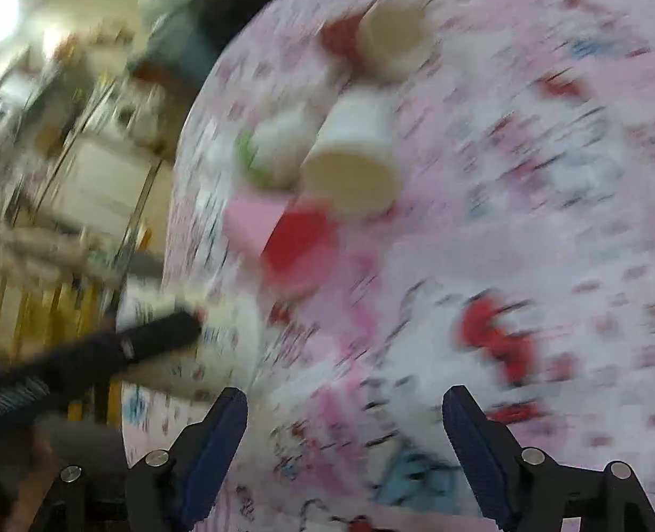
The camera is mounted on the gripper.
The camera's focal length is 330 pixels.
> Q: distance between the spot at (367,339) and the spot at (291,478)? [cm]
10 centimetres
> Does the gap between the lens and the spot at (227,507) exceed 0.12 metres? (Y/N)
Y
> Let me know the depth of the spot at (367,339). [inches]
8 inches
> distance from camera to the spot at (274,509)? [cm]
17 centimetres
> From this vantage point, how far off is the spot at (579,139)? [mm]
167 millimetres
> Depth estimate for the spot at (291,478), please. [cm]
18 centimetres
